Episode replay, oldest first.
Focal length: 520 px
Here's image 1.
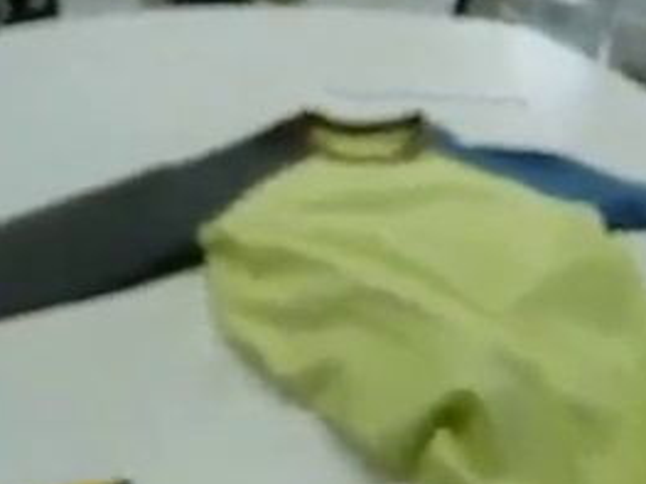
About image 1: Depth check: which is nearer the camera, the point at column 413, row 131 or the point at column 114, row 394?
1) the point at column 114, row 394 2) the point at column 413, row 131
1
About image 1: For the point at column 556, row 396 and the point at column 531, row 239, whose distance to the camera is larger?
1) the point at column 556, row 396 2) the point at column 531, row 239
2
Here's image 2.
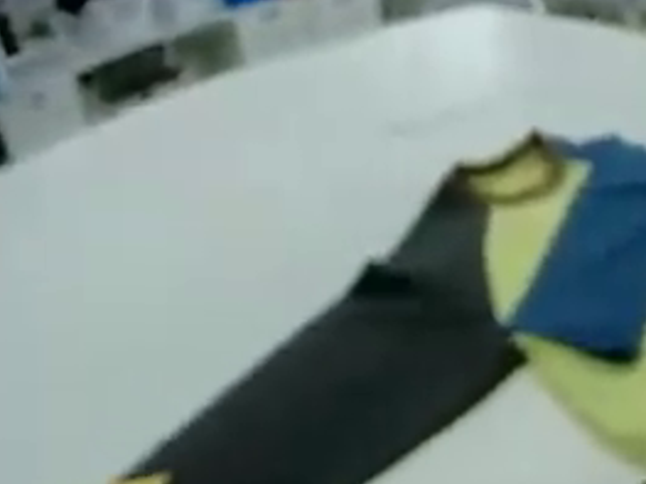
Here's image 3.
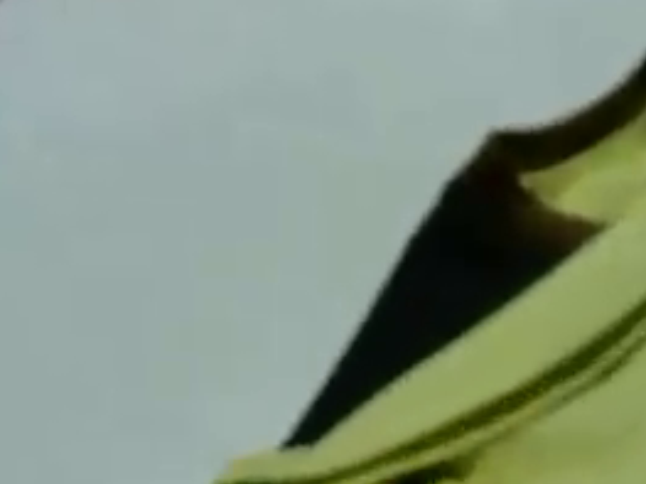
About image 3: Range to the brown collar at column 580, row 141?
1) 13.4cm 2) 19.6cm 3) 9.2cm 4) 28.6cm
2
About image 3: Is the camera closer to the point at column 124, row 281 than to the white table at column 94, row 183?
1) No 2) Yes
2
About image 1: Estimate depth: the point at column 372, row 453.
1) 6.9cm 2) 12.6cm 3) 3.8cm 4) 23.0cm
4
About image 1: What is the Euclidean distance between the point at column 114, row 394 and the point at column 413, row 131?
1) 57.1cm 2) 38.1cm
2
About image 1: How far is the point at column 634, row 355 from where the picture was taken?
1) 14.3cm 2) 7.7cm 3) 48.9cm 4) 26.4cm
4
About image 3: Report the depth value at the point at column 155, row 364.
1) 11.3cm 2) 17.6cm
2
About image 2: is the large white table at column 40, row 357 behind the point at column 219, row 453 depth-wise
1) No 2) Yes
2
